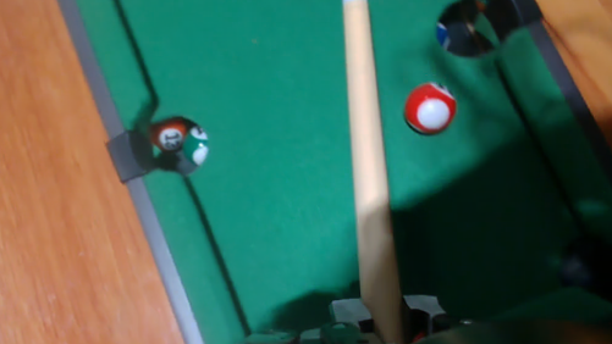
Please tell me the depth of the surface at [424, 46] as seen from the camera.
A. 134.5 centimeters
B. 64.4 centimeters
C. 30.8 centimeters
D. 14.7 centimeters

C

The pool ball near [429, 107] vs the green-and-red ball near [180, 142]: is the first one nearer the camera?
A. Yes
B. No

A

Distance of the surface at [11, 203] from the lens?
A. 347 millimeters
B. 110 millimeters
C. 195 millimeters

A

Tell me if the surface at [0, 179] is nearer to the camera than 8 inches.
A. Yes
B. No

B

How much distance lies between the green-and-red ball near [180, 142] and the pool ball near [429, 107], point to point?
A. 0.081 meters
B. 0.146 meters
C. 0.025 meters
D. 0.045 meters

B

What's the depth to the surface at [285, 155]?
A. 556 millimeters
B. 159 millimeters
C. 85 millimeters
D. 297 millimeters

D

